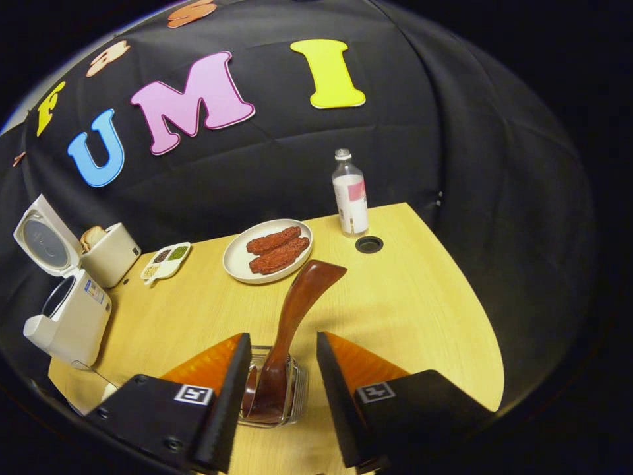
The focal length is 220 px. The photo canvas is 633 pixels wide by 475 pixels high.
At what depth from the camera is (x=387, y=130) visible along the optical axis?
0.521 meters

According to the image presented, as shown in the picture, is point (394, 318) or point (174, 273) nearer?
point (394, 318)

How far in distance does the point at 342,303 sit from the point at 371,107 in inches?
22.57

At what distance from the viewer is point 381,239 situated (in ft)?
1.324

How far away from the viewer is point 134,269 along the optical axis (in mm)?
511

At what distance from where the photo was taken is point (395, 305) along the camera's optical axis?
27.4 centimetres

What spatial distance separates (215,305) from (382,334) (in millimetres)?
293

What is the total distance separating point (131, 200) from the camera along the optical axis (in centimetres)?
53.5

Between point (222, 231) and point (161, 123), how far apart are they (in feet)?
1.547

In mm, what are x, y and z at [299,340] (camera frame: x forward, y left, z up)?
(257, 19, -159)

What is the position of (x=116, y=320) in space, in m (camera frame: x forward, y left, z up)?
(0.308, 0.499, -0.247)

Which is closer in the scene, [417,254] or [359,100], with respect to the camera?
[417,254]

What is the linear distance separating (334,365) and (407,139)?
66.7 cm

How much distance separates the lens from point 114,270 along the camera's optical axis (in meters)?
0.440

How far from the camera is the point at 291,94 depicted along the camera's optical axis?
43.8cm

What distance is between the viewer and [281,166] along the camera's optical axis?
1.839 ft

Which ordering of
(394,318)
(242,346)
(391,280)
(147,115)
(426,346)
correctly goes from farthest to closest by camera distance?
(147,115)
(391,280)
(394,318)
(426,346)
(242,346)

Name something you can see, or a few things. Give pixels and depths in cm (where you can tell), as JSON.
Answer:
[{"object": "wooden spoon", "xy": [291, 330], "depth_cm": 15.3}, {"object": "chopstick holder", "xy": [296, 396]}]
